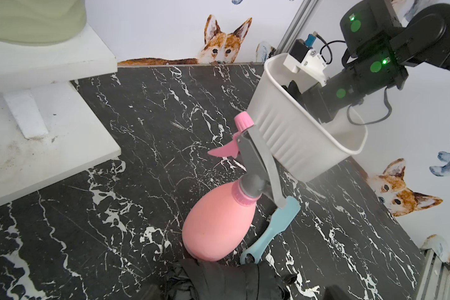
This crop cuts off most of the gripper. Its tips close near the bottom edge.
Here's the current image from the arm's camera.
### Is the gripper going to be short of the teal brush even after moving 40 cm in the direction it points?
No.

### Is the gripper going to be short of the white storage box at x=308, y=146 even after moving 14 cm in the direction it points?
Yes.

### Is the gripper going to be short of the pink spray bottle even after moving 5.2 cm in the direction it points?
Yes.

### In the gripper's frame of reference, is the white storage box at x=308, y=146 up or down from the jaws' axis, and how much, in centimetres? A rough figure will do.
4 cm down.

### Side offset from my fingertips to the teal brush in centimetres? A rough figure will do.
8 cm right.

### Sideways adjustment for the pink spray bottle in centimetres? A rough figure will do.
3 cm left.

